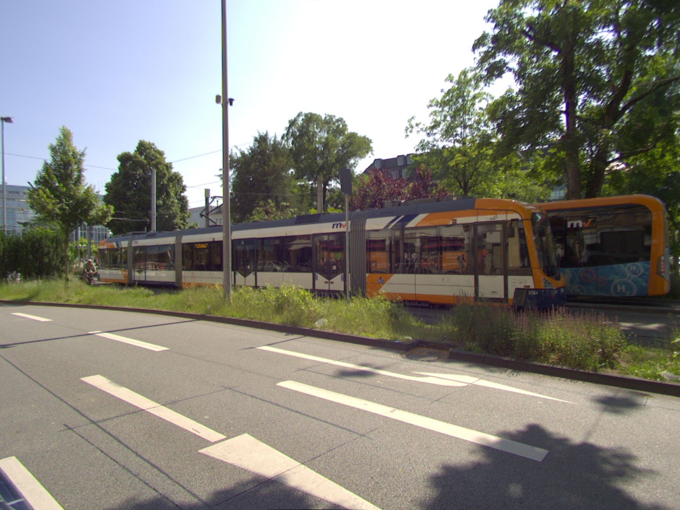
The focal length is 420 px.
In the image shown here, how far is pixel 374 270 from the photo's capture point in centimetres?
1465

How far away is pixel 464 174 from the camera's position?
38.0 metres

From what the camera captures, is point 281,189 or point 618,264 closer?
point 618,264

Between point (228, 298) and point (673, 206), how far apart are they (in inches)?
503

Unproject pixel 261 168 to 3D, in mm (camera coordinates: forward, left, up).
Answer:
(33233, 6259, 6623)

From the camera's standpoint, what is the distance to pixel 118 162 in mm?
48130

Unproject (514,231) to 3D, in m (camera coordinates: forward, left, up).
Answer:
(11.60, -4.64, 0.61)

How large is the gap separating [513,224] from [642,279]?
4.68 meters

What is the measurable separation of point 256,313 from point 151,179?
141 feet

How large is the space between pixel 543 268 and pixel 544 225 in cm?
150

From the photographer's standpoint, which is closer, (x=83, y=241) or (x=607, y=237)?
(x=607, y=237)

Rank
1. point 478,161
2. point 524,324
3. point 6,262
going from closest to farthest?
1. point 524,324
2. point 6,262
3. point 478,161

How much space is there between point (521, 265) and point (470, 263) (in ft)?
6.52

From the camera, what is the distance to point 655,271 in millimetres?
12711

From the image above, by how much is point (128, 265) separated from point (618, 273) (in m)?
25.8

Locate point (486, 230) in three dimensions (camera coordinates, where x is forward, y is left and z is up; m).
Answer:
(12.00, -4.06, 0.65)

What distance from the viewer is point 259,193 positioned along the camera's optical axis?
1301 inches

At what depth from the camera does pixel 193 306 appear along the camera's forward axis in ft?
40.2

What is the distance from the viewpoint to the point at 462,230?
14748 mm

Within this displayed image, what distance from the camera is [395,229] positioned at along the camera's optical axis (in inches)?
545

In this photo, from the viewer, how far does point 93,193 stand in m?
17.9

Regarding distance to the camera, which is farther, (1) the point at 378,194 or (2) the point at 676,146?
(1) the point at 378,194

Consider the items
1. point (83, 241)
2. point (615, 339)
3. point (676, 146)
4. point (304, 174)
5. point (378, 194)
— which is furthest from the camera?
point (83, 241)
